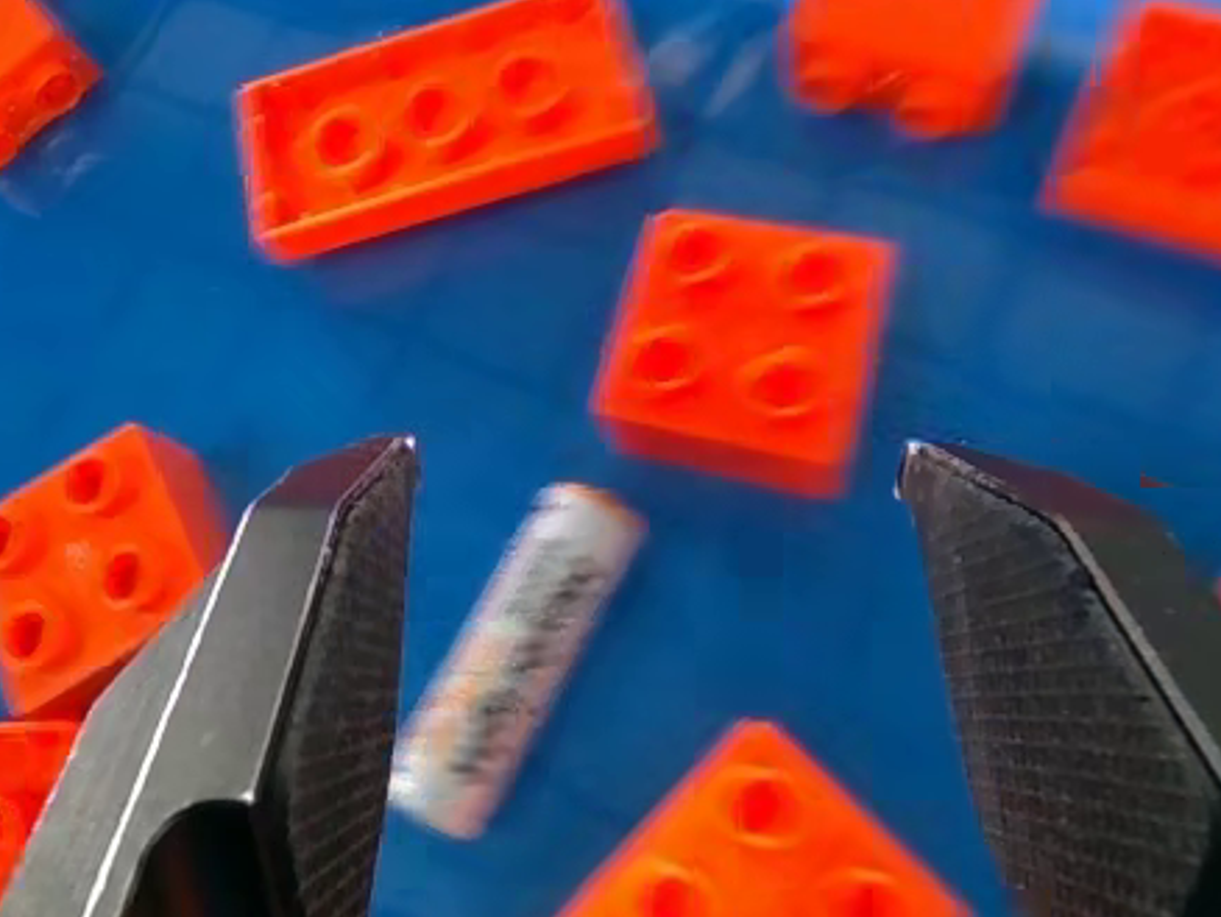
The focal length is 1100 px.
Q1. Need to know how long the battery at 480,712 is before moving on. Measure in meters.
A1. about 0.05 m

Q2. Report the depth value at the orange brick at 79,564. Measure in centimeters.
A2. about 15 cm

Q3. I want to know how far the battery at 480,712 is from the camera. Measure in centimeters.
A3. about 14 cm

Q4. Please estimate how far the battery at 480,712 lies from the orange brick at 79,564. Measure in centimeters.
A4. about 6 cm

